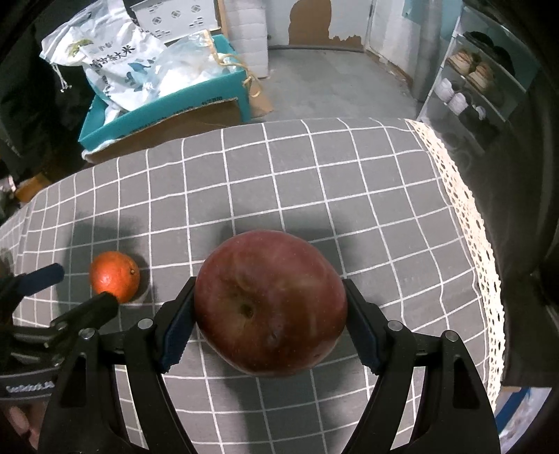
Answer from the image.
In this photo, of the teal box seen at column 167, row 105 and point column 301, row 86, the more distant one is point column 301, row 86.
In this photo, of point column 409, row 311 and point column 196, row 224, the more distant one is point column 196, row 224.
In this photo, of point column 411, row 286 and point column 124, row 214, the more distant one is point column 124, row 214.
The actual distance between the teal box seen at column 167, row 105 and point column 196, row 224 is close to 264 mm.
